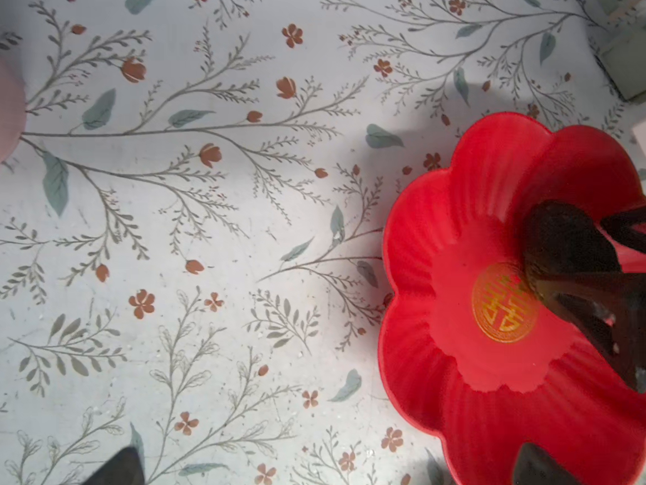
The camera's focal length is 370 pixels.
- Quick one: depth of point [79, 10]?
(A) 26.1 centimeters
(B) 16.7 centimeters
- A
- Quick one: depth of point [2, 254]?
(A) 2.7 centimeters
(B) 11.5 centimeters
(C) 5.6 centimeters
(D) 23.6 centimeters
- D
- Distance from camera to point [378, 239]: does it exceed 50 centimeters?
(A) No
(B) Yes
- A
- What's the camera depth reading for point [344, 141]?
(A) 13.7 centimeters
(B) 28.9 centimeters
- B
- What depth would a depth sensor at the camera report for point [601, 153]?
(A) 55.0 centimeters
(B) 28.2 centimeters
- B
- What depth does the camera see point [605, 446] at?
(A) 26.6 centimeters
(B) 16.4 centimeters
- A
